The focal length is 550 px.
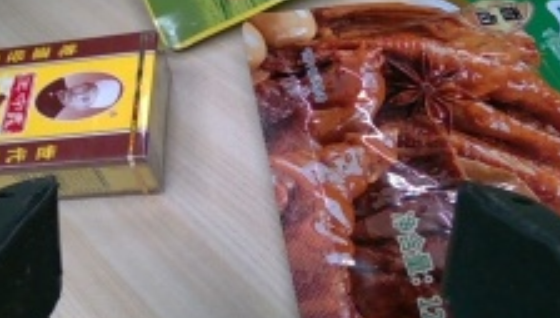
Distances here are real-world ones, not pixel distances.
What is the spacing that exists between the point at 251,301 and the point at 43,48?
12.4 centimetres

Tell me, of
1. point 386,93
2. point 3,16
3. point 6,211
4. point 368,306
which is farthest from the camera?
point 3,16

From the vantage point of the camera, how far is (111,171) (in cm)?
17.5

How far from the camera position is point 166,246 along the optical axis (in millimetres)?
181

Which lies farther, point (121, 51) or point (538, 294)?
point (121, 51)

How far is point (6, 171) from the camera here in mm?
172

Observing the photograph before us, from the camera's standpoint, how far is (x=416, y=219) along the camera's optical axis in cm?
17.1

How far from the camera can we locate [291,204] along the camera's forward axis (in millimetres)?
181

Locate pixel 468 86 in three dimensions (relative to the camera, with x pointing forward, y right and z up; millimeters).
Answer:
(197, 63, 25)

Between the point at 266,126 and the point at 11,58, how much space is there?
0.337ft

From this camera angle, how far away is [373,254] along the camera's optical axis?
168 millimetres

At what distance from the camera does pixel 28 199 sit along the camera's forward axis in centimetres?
8.2

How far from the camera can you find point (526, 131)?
185mm

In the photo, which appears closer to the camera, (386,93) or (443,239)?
(443,239)

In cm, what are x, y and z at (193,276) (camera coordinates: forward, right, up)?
(17.5, -2.8, -3.8)

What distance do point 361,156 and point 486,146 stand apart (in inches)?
1.51

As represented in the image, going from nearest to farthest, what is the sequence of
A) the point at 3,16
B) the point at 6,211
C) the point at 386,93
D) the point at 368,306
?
the point at 6,211 → the point at 368,306 → the point at 386,93 → the point at 3,16

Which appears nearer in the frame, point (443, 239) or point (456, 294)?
point (456, 294)

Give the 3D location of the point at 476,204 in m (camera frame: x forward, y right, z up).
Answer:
(0.092, 0.031, -0.007)

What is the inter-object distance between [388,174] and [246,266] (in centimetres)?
5.4

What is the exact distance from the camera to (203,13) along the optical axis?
0.735ft

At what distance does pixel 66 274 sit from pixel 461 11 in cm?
17.6

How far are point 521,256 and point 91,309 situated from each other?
134mm
